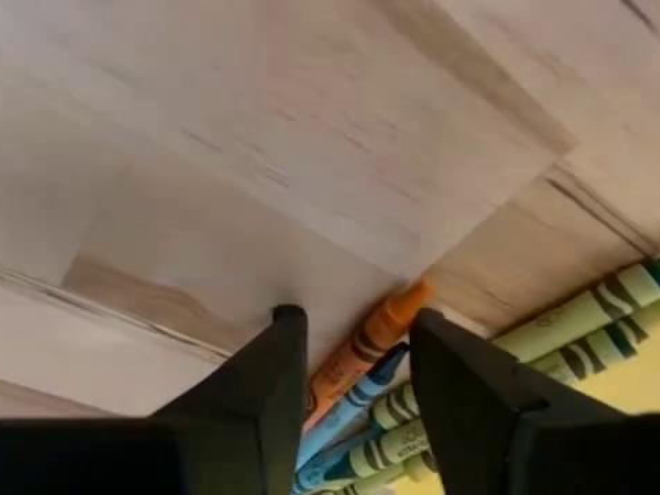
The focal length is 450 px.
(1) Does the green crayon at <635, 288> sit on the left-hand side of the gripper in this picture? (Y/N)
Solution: N
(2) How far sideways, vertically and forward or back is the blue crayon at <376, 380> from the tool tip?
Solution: 3 millimeters right / 11 millimeters down / 7 millimeters back
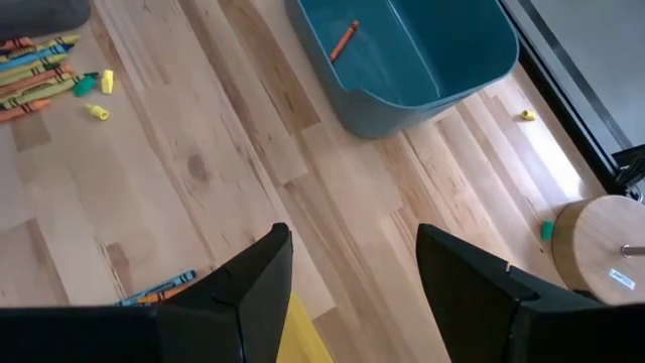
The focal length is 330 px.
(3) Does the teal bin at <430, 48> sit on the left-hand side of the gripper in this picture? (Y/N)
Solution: N
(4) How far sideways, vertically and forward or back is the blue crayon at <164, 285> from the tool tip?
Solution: 173 millimeters left / 154 millimeters down / 170 millimeters forward
